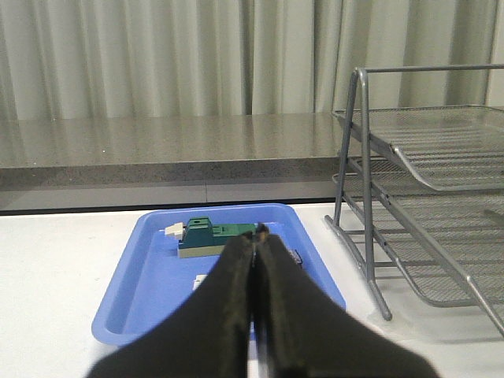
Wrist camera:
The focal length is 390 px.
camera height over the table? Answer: The lens's height over the table is 28.8cm.
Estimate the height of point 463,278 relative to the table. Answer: Point 463,278 is 12.5cm above the table.
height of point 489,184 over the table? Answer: Relative to the table, the height of point 489,184 is 15.7cm.
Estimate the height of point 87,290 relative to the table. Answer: Point 87,290 is 0.0cm above the table.
